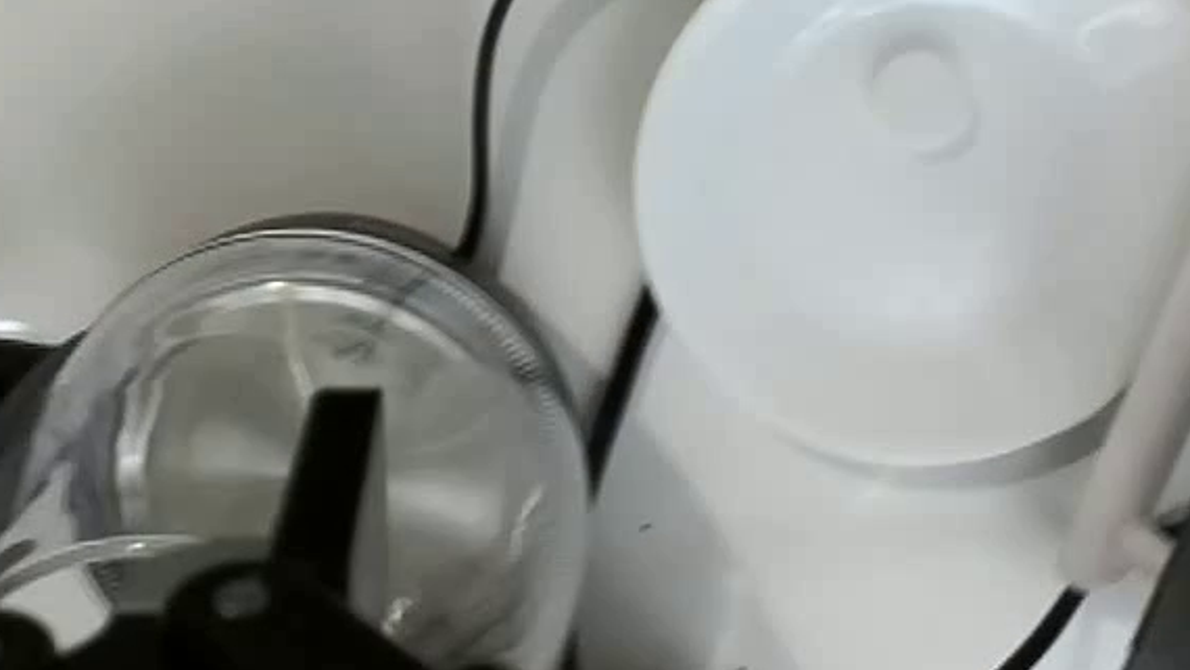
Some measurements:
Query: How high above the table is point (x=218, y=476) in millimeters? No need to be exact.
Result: 83 mm
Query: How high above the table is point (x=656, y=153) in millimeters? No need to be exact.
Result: 20 mm
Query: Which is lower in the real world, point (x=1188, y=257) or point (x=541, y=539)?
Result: point (x=1188, y=257)
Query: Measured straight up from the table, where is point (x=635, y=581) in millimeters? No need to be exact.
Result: 0 mm
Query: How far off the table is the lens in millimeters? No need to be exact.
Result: 455 mm
